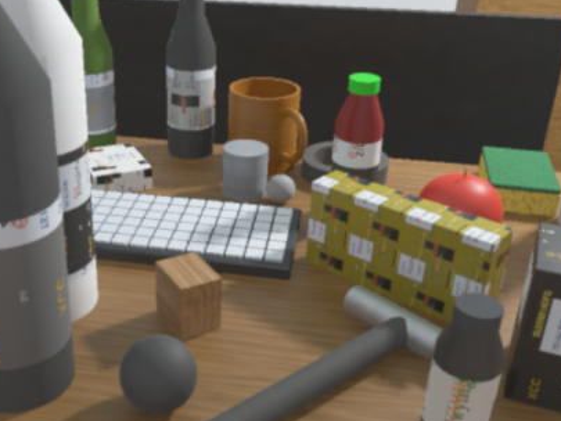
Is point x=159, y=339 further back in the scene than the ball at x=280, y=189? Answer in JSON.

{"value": false}

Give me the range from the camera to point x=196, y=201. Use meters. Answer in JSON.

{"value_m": 0.825}

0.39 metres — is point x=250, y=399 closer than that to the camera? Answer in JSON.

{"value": false}

